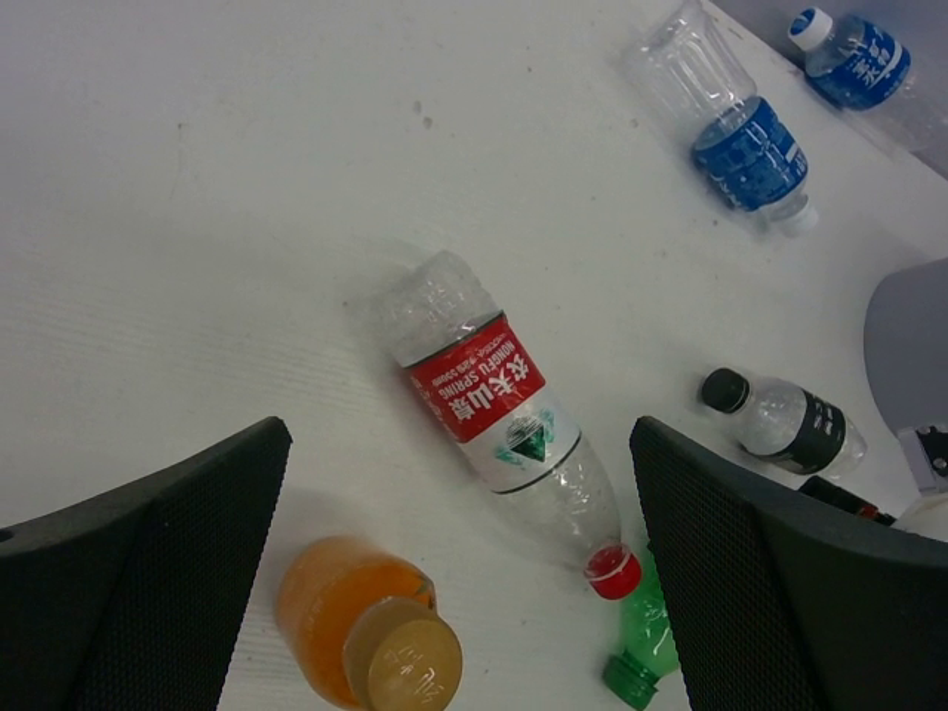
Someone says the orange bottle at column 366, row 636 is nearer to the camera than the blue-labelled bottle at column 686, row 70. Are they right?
yes

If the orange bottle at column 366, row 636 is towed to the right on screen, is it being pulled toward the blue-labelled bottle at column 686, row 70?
yes

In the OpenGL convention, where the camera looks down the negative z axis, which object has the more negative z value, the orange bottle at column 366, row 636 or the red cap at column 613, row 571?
the red cap

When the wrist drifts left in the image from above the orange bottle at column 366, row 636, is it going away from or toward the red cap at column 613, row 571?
away from

